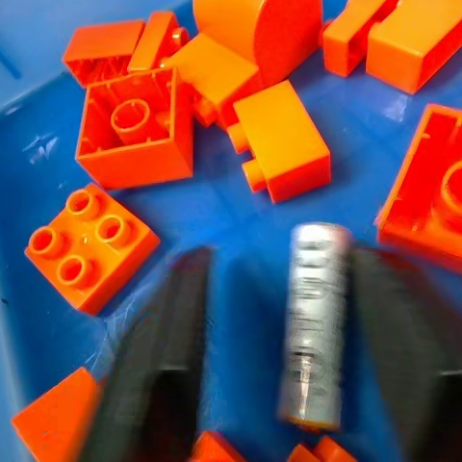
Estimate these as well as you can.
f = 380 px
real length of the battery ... 5.0 cm
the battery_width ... 1.4 cm
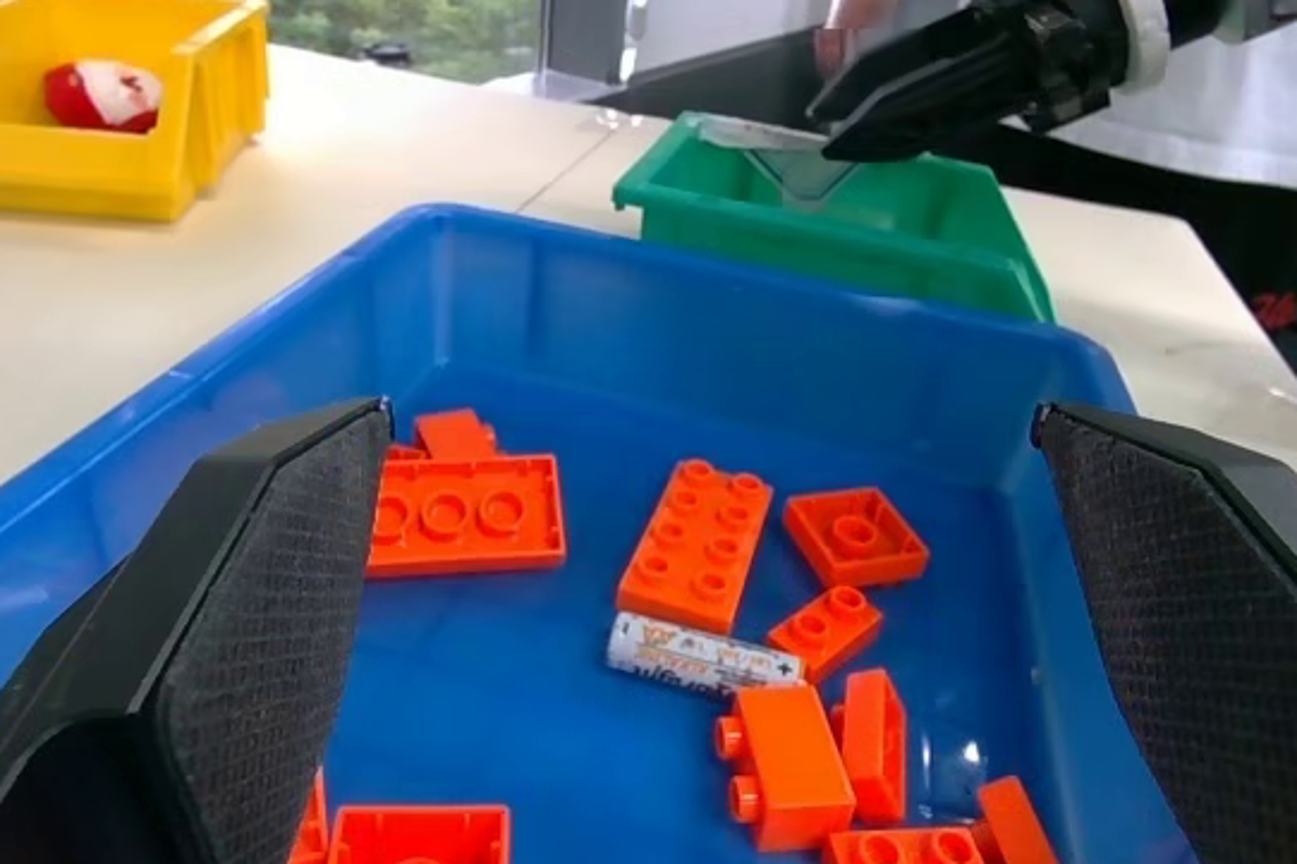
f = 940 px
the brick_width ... 3.0 cm
